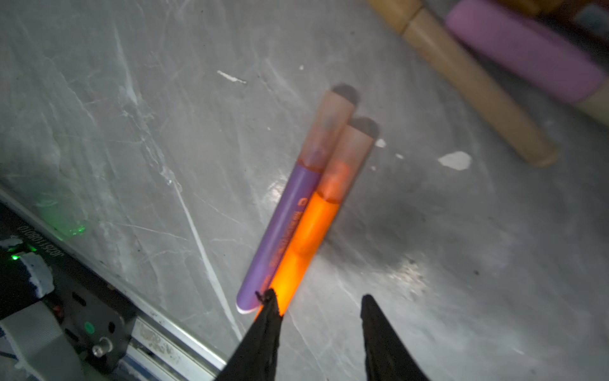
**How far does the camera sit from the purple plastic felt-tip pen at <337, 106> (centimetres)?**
10.0

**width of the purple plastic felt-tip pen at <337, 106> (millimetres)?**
14

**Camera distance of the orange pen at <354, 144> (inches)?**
4.0

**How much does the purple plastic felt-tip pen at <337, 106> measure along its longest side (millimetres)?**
136

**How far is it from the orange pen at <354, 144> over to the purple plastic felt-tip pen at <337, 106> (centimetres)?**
1.8

